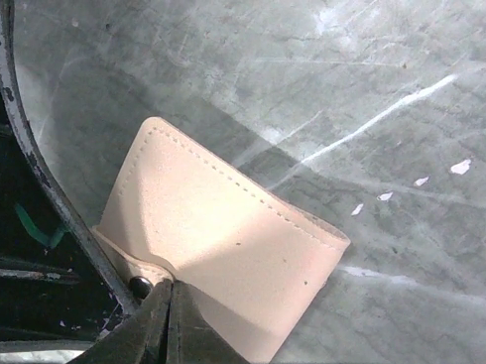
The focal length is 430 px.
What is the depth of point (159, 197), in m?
0.141
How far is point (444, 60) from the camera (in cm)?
11.3
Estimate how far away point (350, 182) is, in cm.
13.3
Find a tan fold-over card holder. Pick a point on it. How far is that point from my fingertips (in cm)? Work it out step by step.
Where the fingertips would meet: pixel (172, 290), depth: about 14.9 cm
Tan fold-over card holder: pixel (197, 228), depth: about 13.9 cm
Ahead = object depth - fingertip depth = 13.9 - 14.9 = -1.0 cm
Right of the fingertips: about 0.9 cm
Down from the fingertips: about -2.1 cm
Total distance = sqrt(ahead^2 + right^2 + down^2) = sqrt((-1.0)^2 + 0.9^2 + (-2.1)^2) = 2.5 cm
